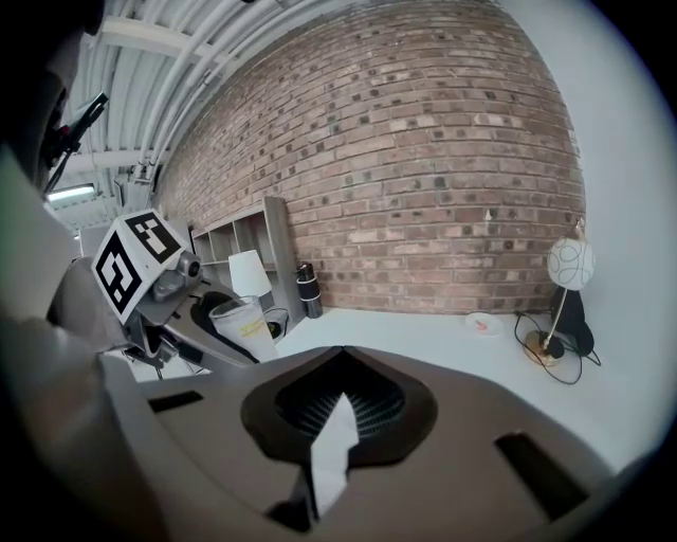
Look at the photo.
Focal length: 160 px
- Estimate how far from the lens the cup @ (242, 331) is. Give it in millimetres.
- The depth is 134 mm.
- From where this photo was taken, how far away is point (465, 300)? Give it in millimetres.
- Approximately 541 mm.
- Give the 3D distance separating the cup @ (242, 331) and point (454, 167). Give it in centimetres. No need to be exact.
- Around 69 cm, point to point.
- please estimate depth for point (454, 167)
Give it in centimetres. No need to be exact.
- Around 43 cm.
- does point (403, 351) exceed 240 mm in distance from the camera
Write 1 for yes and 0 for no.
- 1
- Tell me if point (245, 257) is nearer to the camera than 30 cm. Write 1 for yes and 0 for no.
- 0
